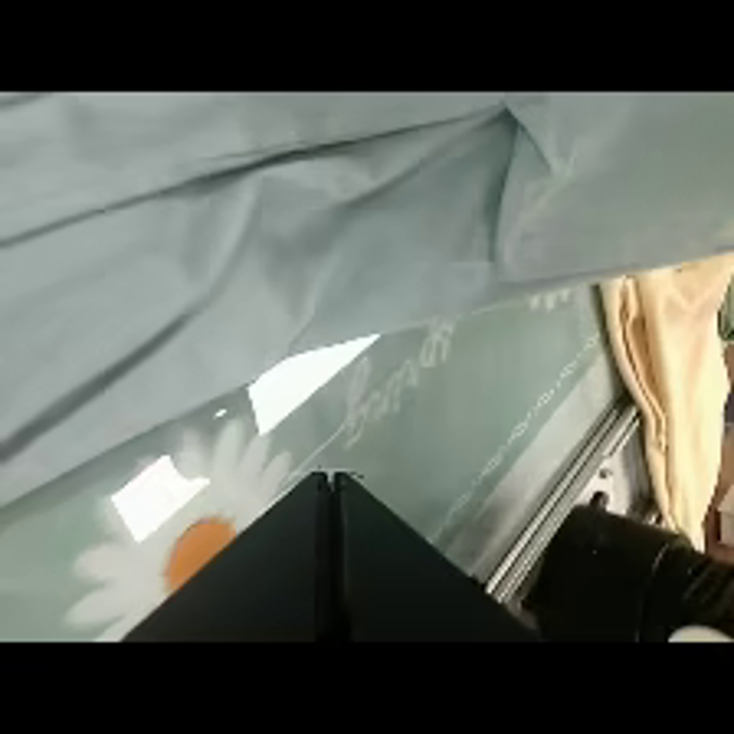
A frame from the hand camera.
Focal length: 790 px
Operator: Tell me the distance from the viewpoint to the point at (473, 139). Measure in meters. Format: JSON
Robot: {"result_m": 0.431}
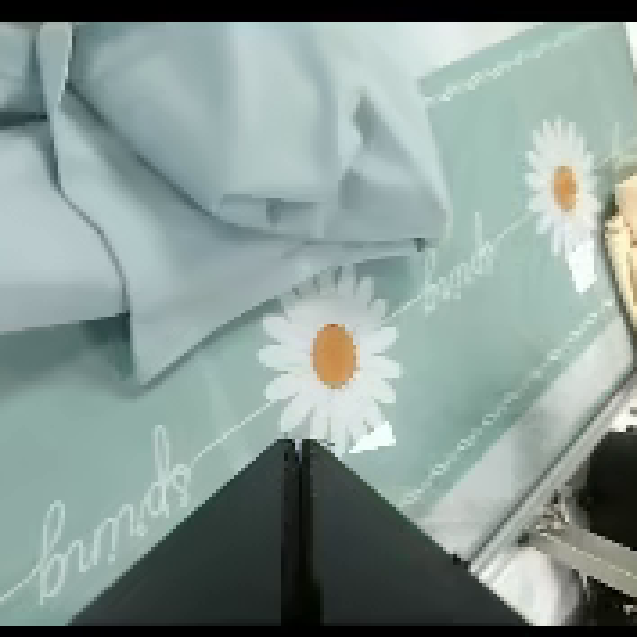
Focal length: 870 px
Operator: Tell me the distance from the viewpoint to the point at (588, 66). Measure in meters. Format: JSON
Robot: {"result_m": 0.766}
